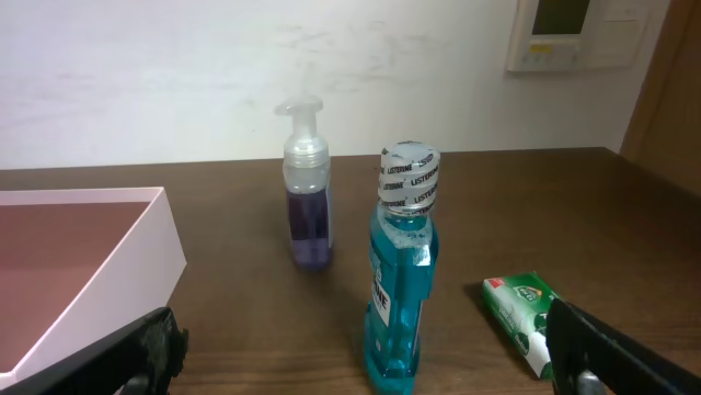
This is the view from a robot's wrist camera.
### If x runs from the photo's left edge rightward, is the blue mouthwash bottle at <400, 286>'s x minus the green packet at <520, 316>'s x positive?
No

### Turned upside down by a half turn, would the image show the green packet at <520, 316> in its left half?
Yes

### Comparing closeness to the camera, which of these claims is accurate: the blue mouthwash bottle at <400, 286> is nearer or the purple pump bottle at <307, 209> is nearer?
The blue mouthwash bottle is nearer

